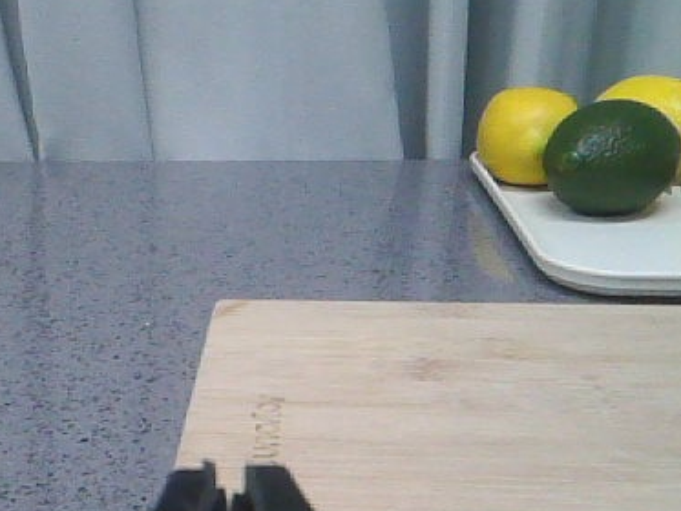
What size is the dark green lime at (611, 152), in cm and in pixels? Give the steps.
Physical span ≈ 6.4 cm
Edge pixels: (611, 101), (611, 214)
Span in pixels = 214 - 101 = 113 px
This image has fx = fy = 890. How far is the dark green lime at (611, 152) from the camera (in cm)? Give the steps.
Distance from the camera = focal length * physical span / span in pixels = 890 * 6.4 / 113 = 50.4 cm
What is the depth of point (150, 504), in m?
0.270
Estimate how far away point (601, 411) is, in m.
0.286
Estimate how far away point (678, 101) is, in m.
0.561
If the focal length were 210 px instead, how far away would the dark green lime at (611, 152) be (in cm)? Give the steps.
Distance from the camera = focal length * physical span / span in pixels = 210 * 6.4 / 113 = 11.9 cm
